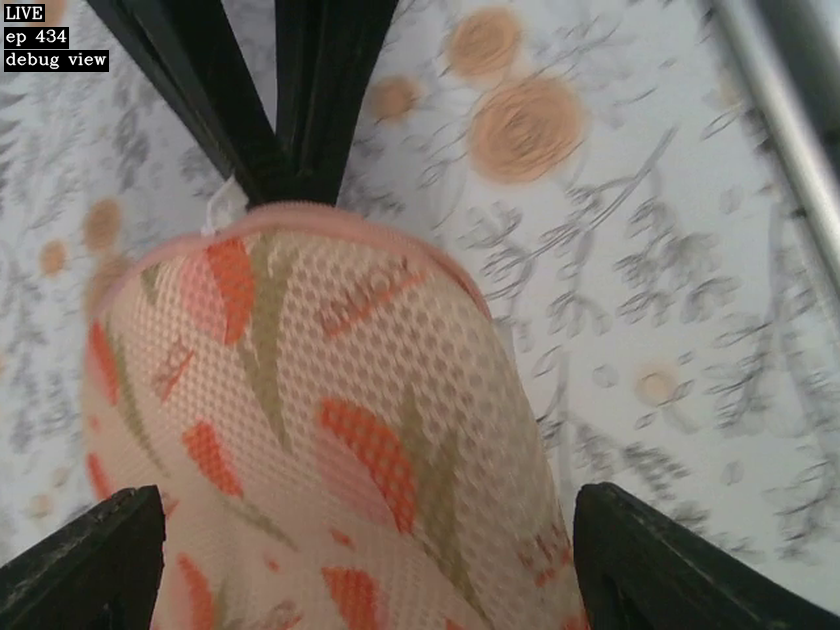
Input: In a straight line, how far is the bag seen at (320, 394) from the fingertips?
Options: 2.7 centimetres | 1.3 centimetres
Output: 2.7 centimetres
